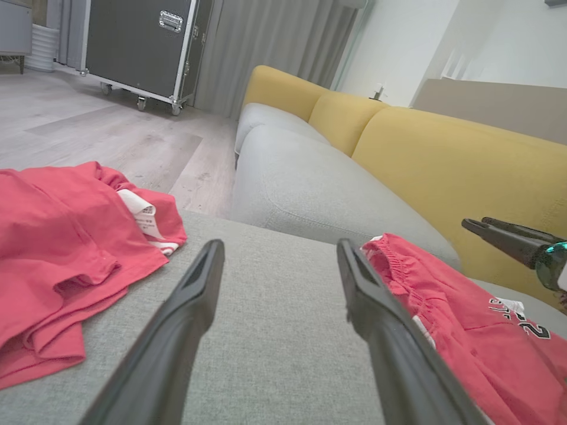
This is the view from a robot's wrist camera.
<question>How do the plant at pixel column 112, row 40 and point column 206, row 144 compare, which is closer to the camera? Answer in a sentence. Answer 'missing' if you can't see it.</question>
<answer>missing</answer>
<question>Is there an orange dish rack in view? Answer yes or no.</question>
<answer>No.</answer>
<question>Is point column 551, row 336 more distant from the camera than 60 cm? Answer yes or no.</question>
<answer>No.</answer>
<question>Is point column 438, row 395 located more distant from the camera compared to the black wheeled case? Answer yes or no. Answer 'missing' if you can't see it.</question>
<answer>No.</answer>
